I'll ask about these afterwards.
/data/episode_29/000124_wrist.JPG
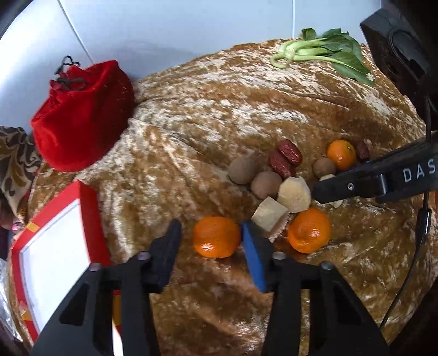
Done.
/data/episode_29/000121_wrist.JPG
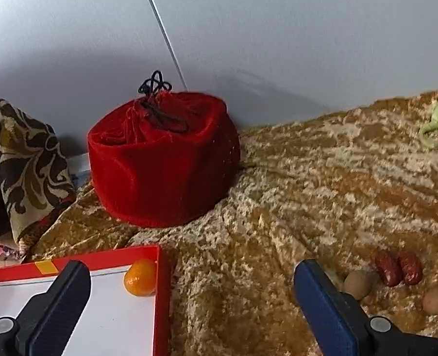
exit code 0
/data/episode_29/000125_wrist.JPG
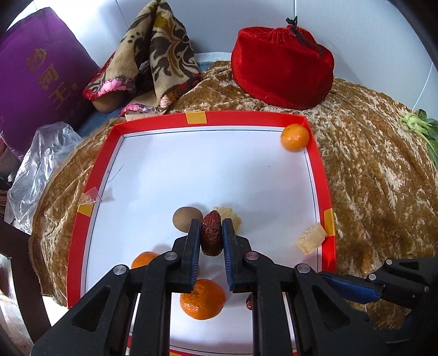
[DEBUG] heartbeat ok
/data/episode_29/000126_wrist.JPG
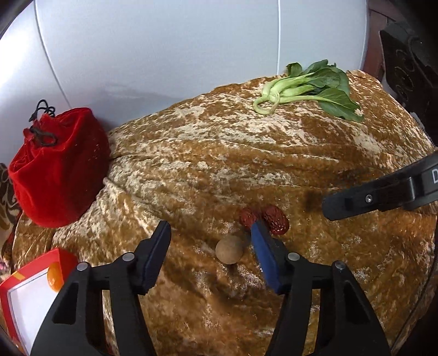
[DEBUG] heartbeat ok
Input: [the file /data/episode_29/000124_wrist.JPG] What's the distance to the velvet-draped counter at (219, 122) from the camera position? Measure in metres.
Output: 0.167
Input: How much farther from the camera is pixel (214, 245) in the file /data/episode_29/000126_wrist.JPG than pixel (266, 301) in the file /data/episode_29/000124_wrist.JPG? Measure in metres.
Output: 0.038
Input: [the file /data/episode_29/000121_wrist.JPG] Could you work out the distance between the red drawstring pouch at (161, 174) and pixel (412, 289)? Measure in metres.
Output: 0.240
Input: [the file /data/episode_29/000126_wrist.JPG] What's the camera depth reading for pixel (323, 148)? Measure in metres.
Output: 0.172
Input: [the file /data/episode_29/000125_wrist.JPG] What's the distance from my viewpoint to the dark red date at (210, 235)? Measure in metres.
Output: 0.108
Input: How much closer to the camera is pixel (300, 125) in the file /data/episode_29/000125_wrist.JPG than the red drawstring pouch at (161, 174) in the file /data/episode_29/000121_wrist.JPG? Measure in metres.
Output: 0.110
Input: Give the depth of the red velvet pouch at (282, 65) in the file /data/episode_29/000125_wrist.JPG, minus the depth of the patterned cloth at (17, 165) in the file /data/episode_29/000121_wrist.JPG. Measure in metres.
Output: -0.163
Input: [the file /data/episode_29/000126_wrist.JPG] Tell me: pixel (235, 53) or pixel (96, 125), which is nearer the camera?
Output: pixel (96, 125)
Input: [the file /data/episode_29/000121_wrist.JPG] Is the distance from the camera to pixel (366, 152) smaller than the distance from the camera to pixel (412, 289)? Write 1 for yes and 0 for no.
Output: 0
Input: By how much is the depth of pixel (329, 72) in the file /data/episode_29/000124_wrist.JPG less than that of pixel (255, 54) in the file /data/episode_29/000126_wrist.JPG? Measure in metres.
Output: 0.054
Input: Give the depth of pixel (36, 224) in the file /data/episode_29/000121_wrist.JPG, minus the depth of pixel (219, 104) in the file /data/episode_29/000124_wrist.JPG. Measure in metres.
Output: 0.131
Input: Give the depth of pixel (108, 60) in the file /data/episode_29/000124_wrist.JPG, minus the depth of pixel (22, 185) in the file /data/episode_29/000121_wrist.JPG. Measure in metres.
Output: -0.129
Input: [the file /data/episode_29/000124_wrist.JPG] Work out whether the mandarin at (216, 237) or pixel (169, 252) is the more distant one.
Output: mandarin at (216, 237)
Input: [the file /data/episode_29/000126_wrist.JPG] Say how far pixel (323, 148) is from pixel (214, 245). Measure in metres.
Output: 0.169
